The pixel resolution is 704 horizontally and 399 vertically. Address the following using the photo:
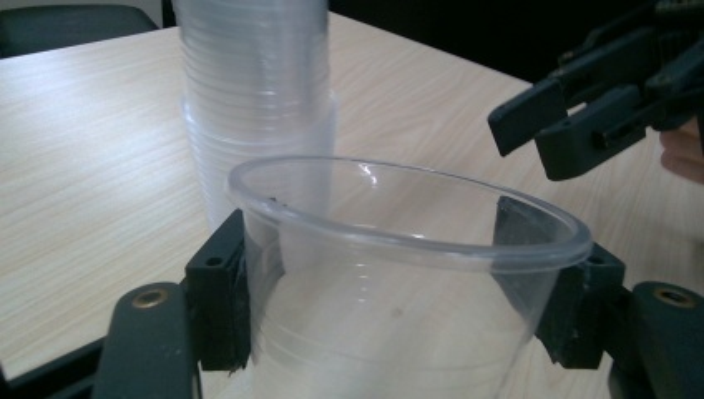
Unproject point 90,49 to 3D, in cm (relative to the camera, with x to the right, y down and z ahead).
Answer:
(-28.7, -16.5, 39.1)

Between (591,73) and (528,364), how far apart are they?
0.153m

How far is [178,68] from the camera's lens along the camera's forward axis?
0.381m

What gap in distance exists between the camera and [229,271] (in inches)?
2.75

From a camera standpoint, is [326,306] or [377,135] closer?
[326,306]

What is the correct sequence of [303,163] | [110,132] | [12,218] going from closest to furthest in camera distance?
1. [303,163]
2. [12,218]
3. [110,132]

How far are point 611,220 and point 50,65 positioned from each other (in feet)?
1.739

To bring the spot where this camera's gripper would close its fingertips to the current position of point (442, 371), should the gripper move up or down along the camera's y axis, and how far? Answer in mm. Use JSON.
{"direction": "down", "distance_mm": 23}

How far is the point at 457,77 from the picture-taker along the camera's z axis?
0.454 meters

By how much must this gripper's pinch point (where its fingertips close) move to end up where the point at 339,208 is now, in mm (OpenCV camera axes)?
(-14, -4, 20)

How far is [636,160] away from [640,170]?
0.062 feet

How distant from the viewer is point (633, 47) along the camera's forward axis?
17.5 centimetres

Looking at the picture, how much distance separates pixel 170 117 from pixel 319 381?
12.13 inches

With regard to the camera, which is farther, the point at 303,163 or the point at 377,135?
the point at 377,135

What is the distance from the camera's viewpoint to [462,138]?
0.345m

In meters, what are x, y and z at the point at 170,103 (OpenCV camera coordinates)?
(-0.167, -0.088, 0.328)

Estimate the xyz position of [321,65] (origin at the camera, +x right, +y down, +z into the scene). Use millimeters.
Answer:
(-13, -56, 151)

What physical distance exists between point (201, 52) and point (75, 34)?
1111 mm

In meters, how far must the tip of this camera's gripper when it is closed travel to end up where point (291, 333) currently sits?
0.055

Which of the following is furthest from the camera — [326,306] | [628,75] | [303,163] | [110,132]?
[110,132]

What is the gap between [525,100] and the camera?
17.7cm

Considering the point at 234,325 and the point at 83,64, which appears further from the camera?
the point at 83,64

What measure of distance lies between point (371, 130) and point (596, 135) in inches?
8.41

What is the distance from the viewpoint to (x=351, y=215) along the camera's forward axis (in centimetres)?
13.5

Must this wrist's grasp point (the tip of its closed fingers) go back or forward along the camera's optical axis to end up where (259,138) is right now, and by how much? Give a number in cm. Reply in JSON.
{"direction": "forward", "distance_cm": 3.3}

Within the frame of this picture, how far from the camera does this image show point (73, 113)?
0.981ft

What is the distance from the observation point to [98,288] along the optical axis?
0.618 ft
